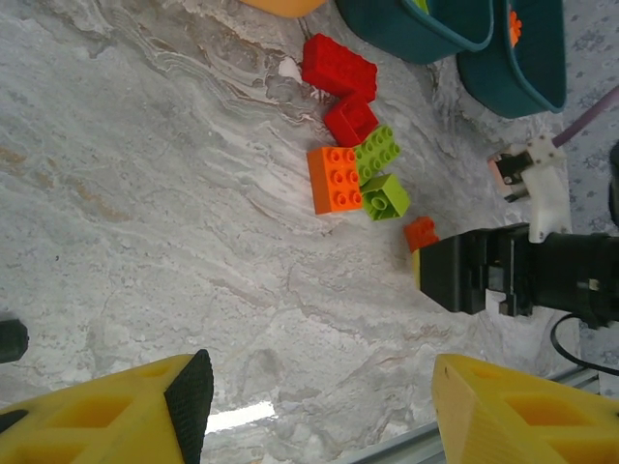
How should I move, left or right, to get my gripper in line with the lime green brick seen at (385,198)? Right.
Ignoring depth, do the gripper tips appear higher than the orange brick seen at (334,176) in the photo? No.
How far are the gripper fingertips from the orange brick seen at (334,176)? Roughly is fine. 0.20m.
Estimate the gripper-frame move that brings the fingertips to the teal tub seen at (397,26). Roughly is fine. Right by 0.06m, up by 0.09m, forward by 0.28m.
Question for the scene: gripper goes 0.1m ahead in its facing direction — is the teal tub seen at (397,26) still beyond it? Yes.
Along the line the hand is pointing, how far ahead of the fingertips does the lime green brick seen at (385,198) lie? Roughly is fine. 0.22m.
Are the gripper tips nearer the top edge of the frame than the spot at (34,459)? Yes.
